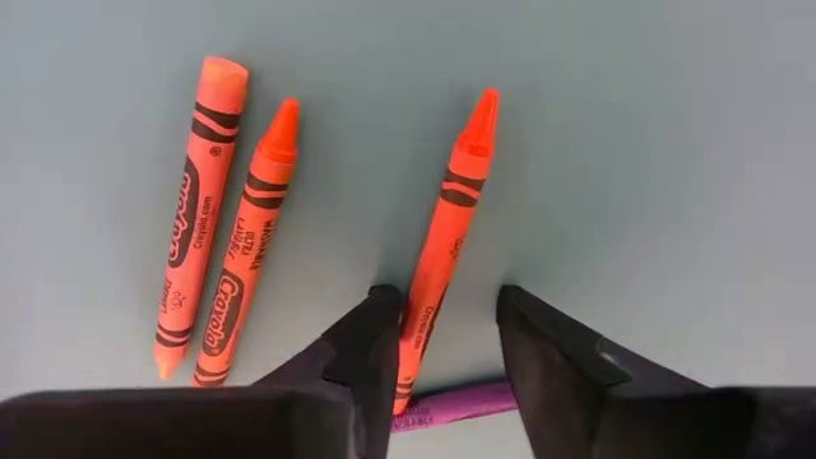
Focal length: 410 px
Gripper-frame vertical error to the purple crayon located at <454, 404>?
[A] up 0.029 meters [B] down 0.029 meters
[B] down 0.029 meters
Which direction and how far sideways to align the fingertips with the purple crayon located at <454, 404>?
Right 0.002 meters.
